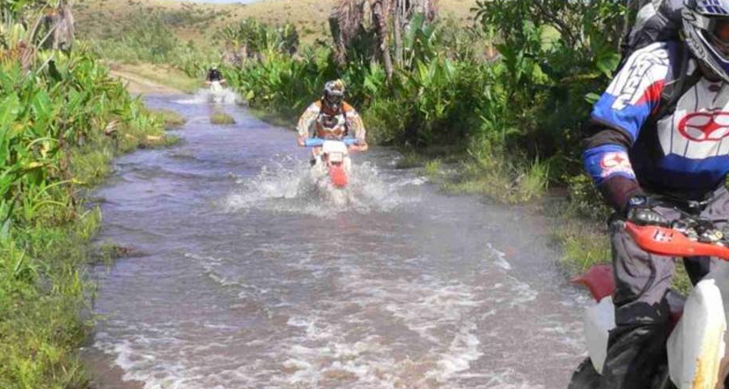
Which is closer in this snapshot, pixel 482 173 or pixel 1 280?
pixel 1 280

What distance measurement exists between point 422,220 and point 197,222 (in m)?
2.53

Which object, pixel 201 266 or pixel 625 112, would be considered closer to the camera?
pixel 625 112

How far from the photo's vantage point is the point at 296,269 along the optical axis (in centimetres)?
867

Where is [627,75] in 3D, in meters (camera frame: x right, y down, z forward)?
(0.91, -0.41, 3.30)

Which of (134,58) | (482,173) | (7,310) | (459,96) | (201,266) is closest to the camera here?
(7,310)

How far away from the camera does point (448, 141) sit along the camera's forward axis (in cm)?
1739

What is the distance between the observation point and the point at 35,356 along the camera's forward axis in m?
5.69

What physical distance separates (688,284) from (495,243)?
2.98 metres

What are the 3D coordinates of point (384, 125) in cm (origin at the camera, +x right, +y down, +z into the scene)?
(42, -144, 2012)

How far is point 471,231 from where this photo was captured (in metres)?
10.2

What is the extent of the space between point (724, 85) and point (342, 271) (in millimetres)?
5570

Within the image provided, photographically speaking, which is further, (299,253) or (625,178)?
(299,253)

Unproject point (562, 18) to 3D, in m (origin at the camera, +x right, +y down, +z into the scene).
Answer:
(3.02, -2.68, 14.60)

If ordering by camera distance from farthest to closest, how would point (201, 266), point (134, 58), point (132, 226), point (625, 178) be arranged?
point (134, 58) > point (132, 226) > point (201, 266) > point (625, 178)

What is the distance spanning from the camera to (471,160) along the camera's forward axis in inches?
570

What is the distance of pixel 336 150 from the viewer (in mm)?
11912

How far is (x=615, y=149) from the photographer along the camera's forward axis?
320 cm

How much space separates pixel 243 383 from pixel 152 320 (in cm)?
153

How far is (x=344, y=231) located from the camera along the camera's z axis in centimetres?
1042

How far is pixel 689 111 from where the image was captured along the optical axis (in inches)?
131

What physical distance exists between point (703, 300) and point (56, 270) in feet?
20.2

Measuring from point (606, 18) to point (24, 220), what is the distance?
827 centimetres
